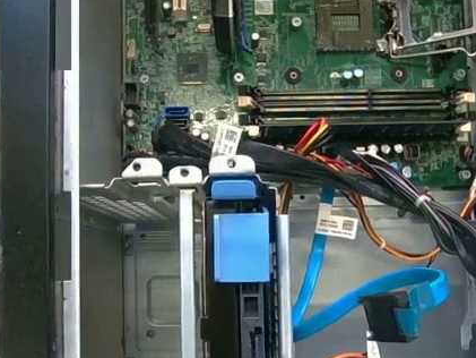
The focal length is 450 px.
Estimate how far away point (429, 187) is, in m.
0.321
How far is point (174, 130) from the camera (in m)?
0.260
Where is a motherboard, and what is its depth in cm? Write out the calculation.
Pixel: (262, 47)
Edge pixels: (124, 74), (467, 74)
Apparent size = 467 - 124 = 343 px
True size: about 24.3 cm
Depth = focal length * true size / apparent size = 450 * 24.3 / 343 = 31.9 cm
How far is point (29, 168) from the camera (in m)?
0.155
